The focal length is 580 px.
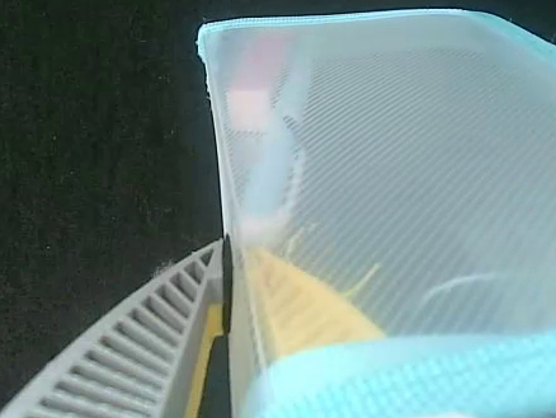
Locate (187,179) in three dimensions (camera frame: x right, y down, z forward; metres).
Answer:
(-0.038, -0.012, 0.239)

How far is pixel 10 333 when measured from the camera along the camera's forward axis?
246mm

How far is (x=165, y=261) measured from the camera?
24.2cm

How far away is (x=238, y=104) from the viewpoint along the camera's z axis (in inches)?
8.71

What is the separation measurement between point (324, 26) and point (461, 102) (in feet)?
0.20

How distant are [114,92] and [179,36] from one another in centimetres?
3.4

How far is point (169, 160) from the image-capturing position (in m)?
0.24

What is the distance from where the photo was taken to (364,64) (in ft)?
0.74

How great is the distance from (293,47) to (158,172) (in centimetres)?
7.5

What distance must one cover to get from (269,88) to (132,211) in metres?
0.08

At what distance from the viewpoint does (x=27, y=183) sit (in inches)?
9.31

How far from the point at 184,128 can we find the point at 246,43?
0.04 meters

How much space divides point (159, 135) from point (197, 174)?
2.2 centimetres

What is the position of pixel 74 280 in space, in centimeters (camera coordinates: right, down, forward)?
(-8.5, 2.9, 24.4)

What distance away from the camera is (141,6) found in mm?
226

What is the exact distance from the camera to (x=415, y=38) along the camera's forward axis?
0.23 meters

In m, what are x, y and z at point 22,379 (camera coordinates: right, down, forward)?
(-0.107, 0.071, 0.250)

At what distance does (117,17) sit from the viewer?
22.6cm
